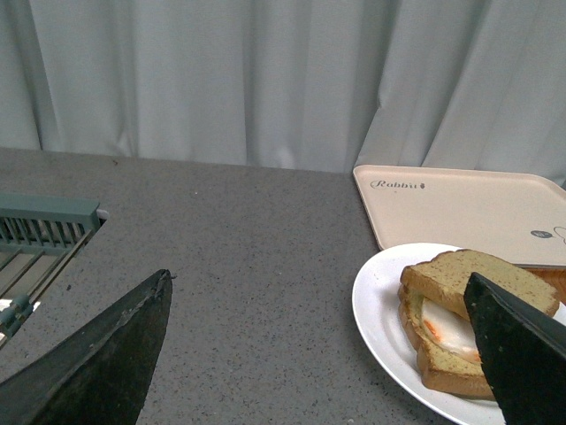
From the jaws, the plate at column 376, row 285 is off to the right as seen in the photo.
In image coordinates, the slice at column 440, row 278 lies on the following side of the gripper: right.
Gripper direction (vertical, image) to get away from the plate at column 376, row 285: up.
